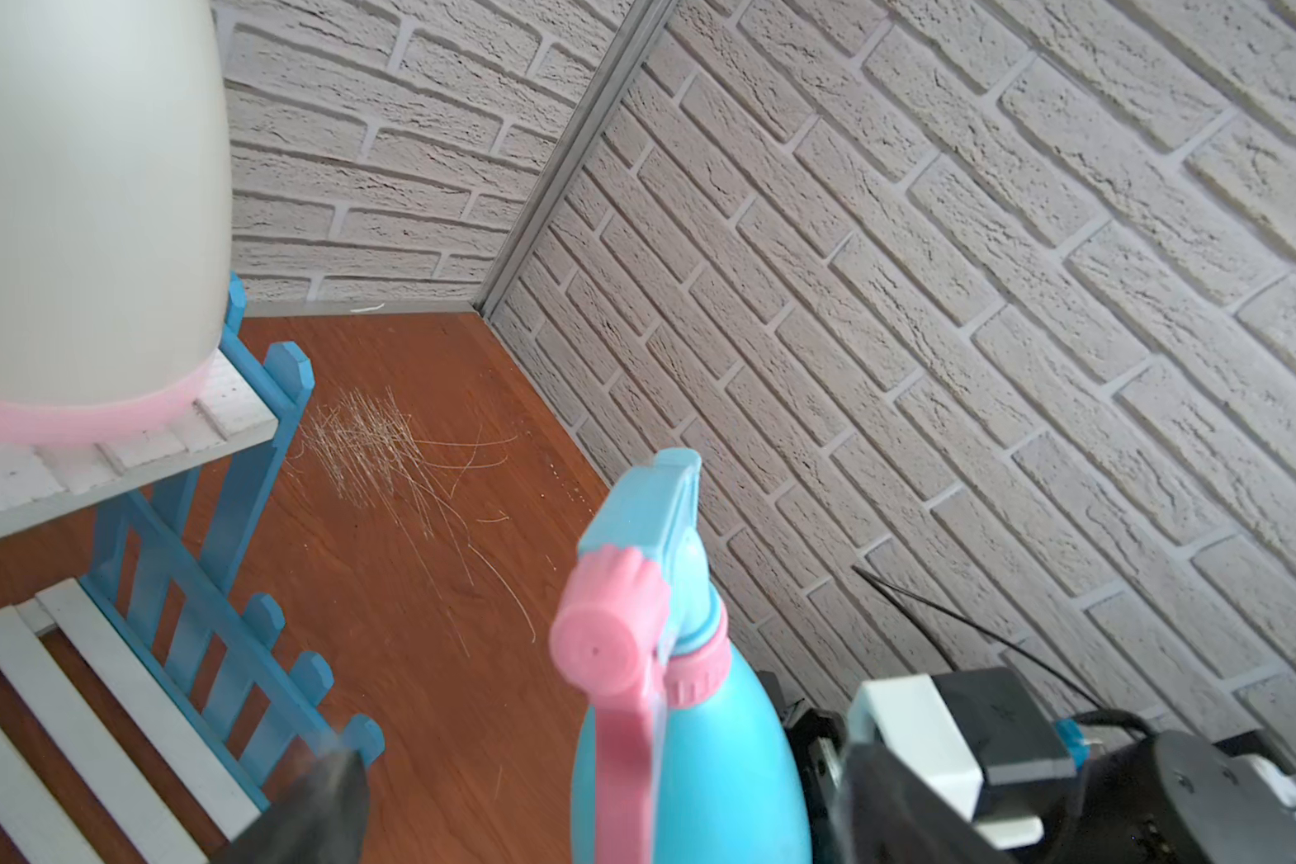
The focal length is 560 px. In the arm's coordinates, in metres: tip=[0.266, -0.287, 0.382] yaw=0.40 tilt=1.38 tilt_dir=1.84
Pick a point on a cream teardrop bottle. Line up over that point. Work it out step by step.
Cream teardrop bottle: pixel (16, 165)
Going straight down, the gripper lands: below the image
Offset right in the image ≈ -0.138 m
Offset up in the image ≈ 0.081 m
Image right, in the arm's axes = (cos(yaw), sin(yaw)) = (cos(0.40), sin(0.40)) = (0.921, 0.389)
Image up, in the arm's axes = (-sin(yaw), cos(yaw)) = (-0.389, 0.921)
Move = offset right * image right + offset up * image up = -0.138 * (0.921, 0.389) + 0.081 * (-0.389, 0.921) = (-0.159, 0.021) m
Goal = tip + move = (0.266, -0.287) + (-0.159, 0.021) = (0.107, -0.266) m
Distance to move = sqrt((-0.159)^2 + 0.021^2) = 0.160 m
Lined up before moving (within 0.02 m)? 0.160 >= 0.02, so no
